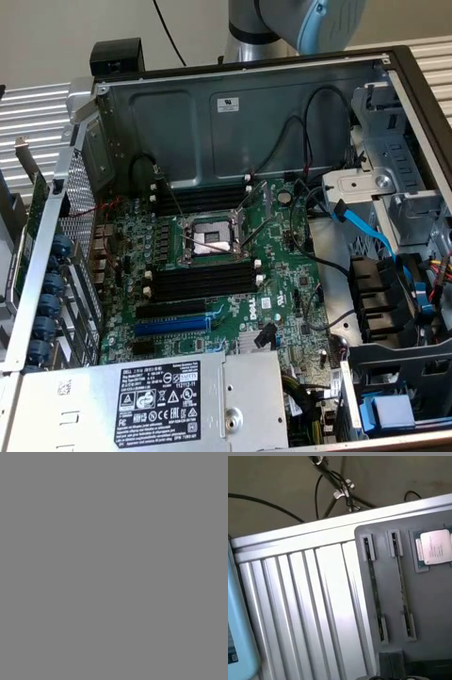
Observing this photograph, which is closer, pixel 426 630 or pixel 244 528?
pixel 426 630

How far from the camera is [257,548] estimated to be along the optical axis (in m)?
0.386

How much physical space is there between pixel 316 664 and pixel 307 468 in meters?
1.026

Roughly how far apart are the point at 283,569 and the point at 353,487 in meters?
0.529

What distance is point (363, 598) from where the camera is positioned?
36.1cm

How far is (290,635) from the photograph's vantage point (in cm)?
38.4

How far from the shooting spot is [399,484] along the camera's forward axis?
3.739 ft

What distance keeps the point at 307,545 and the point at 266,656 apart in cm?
17.3

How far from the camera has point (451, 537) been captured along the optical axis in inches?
12.45

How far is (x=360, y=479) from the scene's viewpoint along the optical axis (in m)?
1.168

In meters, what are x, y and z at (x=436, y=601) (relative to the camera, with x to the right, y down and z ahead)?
(0.130, 0.045, 0.336)

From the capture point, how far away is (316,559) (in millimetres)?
373

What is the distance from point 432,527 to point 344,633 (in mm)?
191

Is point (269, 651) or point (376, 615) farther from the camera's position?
point (269, 651)

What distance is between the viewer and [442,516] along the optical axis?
12.85 inches

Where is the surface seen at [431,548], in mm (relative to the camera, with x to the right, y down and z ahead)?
(117, -25, 320)

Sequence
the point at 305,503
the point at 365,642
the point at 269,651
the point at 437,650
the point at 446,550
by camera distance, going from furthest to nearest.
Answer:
the point at 305,503 → the point at 269,651 → the point at 365,642 → the point at 437,650 → the point at 446,550

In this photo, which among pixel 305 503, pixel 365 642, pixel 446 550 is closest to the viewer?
pixel 446 550

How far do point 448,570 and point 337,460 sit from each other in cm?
99.8

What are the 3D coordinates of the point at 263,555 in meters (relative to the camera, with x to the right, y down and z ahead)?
(-0.108, -0.018, 0.382)

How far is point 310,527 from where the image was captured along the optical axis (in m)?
0.370

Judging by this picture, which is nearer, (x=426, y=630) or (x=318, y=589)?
(x=426, y=630)

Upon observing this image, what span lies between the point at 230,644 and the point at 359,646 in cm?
17.2
